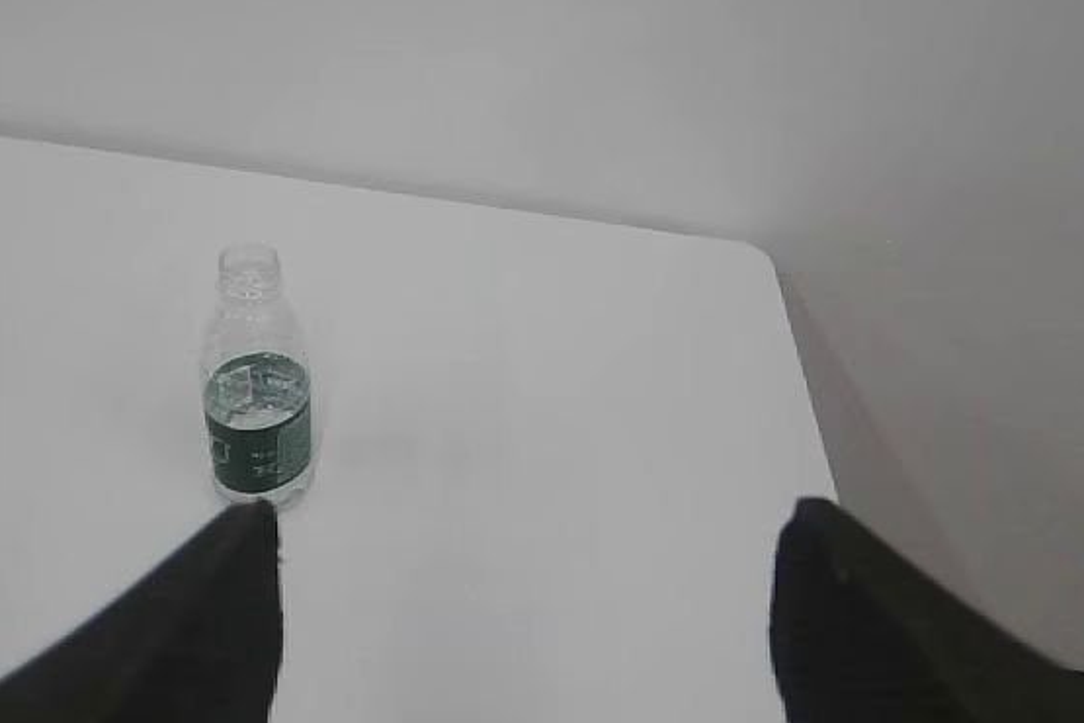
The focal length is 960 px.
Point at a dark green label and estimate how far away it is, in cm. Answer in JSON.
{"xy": [260, 385], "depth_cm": 50.9}
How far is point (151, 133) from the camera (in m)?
0.830
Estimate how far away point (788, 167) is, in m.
0.812
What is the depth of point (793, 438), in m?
0.682
